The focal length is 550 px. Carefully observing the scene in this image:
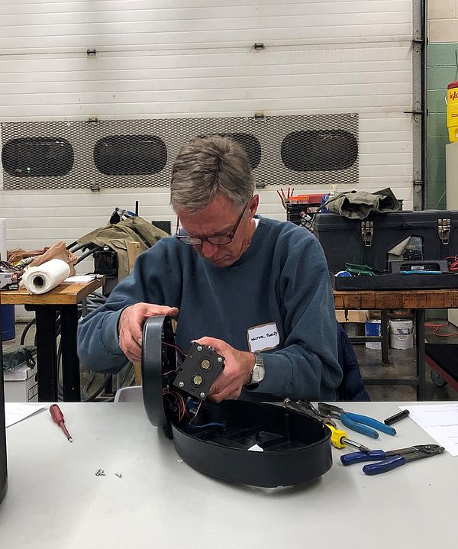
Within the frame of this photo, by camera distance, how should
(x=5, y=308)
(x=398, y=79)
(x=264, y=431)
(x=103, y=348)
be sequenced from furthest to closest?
(x=398, y=79)
(x=5, y=308)
(x=103, y=348)
(x=264, y=431)

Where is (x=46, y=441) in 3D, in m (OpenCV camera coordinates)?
(-0.34, 0.31, 1.01)

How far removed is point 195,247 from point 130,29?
12.9ft

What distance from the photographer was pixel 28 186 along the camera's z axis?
15.6 ft

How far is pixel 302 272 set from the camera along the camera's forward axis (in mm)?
1338

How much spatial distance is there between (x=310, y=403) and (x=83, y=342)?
0.55 metres

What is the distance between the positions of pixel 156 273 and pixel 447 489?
844 millimetres

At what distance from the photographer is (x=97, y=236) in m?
3.24

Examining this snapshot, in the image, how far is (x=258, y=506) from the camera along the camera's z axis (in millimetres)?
777

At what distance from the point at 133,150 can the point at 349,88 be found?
1.90 meters

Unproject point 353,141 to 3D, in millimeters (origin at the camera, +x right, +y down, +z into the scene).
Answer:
(1046, -1120, 4598)

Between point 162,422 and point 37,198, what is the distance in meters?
4.20

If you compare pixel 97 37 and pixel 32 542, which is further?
pixel 97 37

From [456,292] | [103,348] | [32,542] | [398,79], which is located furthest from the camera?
[398,79]

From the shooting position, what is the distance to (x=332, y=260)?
113 inches

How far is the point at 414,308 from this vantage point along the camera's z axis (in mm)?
2449

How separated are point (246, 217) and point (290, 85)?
12.0 ft

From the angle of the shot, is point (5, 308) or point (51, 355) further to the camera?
point (5, 308)

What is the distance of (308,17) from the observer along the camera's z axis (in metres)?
4.55

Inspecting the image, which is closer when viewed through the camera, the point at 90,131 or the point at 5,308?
the point at 5,308

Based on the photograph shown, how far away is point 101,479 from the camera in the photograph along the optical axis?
870 millimetres

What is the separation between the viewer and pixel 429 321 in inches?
185

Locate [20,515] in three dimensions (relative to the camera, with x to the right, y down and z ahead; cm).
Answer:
(-29, 34, 77)
